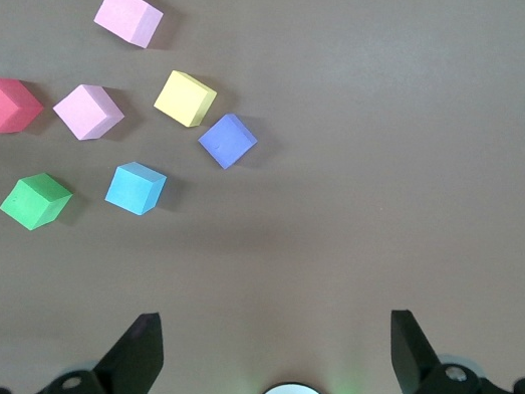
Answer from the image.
Q: After rotating the picture half a turn, is the pink block at (124, 14) on the right or left of the green block at (35, 202)?
A: left
Q: If this photo were mirrored horizontally, which would appear on the left, the green block at (35, 202) or the pink block at (124, 14)?
A: the pink block
Q: If this image were shown on a transparent display and viewed from its back, is the light blue block at (136, 187) to the left or right of the red-pink block at (9, 107)?
A: left
